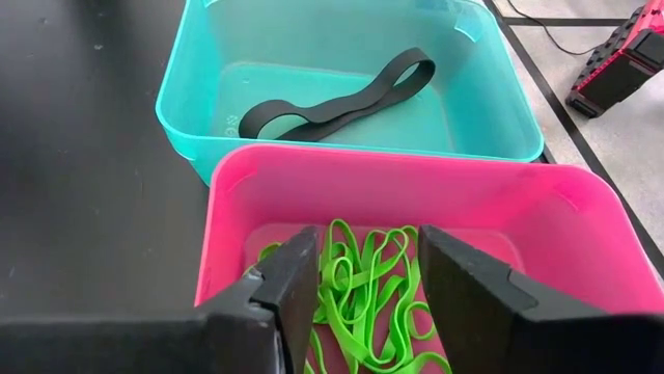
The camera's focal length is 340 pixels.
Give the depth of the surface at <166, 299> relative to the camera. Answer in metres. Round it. Approximately 0.17 m.
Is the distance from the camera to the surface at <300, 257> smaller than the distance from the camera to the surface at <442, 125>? yes
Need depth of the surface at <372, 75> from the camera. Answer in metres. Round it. Around 0.26 m.
